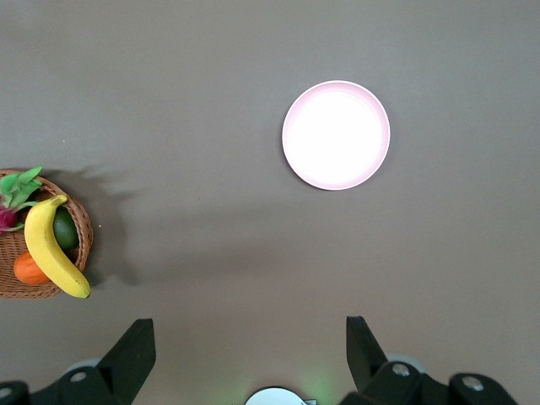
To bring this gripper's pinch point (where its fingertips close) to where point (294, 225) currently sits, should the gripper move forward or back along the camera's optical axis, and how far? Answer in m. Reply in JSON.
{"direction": "forward", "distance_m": 0.484}

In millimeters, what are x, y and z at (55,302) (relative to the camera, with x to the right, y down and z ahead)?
(-465, 212, 694)

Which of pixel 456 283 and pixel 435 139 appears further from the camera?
pixel 456 283

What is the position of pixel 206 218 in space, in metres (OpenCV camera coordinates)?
(-0.131, 0.030, 0.652)

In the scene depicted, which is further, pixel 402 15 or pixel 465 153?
pixel 465 153

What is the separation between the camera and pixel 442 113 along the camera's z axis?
60.3 cm

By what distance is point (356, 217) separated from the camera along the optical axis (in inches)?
25.24

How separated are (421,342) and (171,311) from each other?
1.744 feet

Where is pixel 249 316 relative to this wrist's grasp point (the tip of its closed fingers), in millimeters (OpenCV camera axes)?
(-37, 178, 522)

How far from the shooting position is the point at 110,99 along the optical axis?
24.29 inches

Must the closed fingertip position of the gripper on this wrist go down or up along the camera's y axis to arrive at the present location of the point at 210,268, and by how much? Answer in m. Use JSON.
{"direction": "down", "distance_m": 0.073}

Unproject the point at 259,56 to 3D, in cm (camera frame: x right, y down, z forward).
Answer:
(-2.3, -26.9, 59.5)

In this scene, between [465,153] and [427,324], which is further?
[427,324]

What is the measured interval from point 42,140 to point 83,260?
25.2 cm

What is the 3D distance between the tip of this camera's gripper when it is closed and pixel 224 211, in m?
0.493

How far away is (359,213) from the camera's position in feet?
2.098

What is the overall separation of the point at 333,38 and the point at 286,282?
0.474 m

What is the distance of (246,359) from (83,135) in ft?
1.868

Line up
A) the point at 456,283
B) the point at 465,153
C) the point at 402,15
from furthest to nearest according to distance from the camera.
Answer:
the point at 456,283 > the point at 465,153 > the point at 402,15

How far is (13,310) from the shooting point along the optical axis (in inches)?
27.56

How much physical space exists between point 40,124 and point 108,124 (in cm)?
13.6

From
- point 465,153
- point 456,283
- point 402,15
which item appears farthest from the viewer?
point 456,283

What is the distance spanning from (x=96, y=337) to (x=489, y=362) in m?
0.847

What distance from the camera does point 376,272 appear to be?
66.0cm

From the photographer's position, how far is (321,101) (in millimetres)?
597

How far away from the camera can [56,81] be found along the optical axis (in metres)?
0.614

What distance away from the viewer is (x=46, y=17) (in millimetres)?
595
